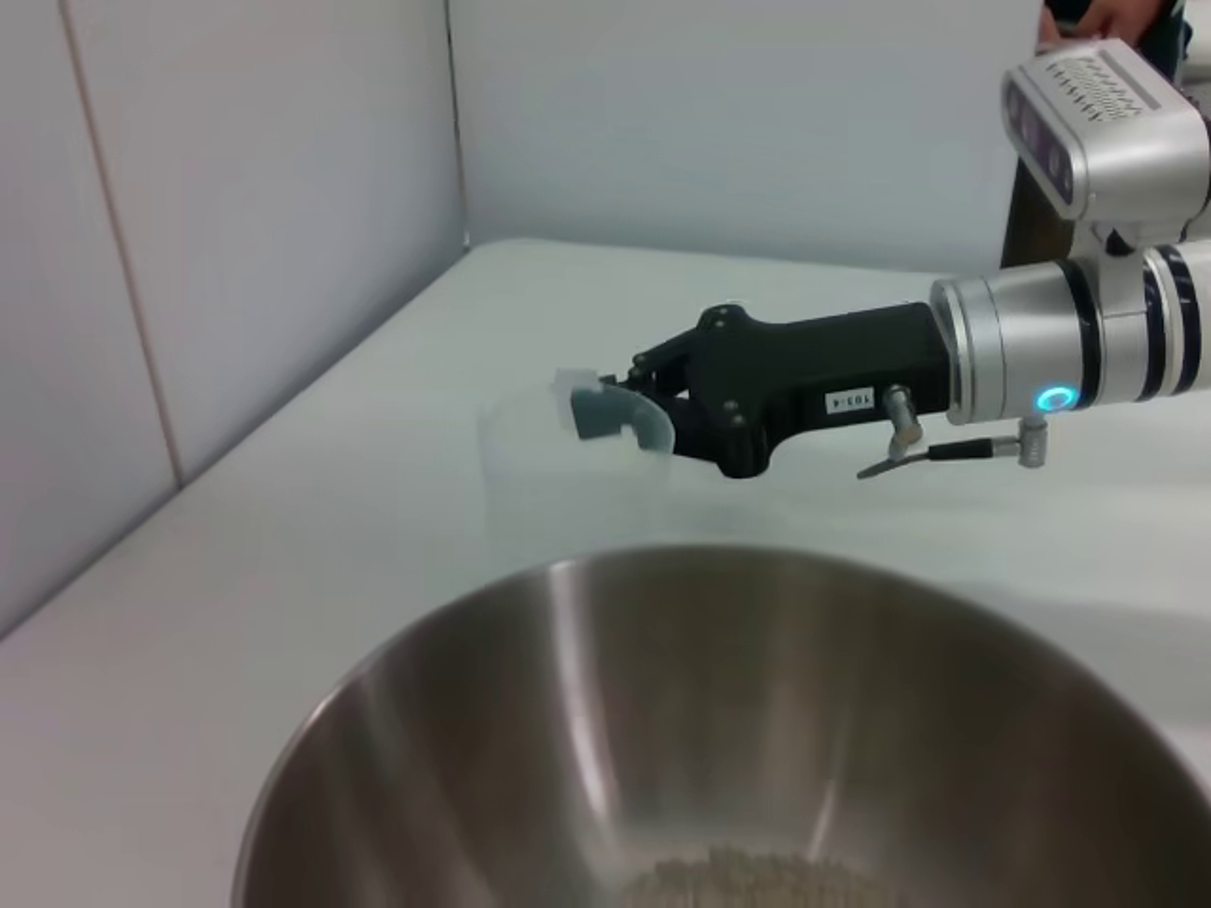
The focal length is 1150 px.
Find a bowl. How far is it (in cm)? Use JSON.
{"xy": [657, 727], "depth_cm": 35.8}
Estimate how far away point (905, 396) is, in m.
0.412
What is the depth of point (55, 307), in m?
0.471
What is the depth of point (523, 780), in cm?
34.1
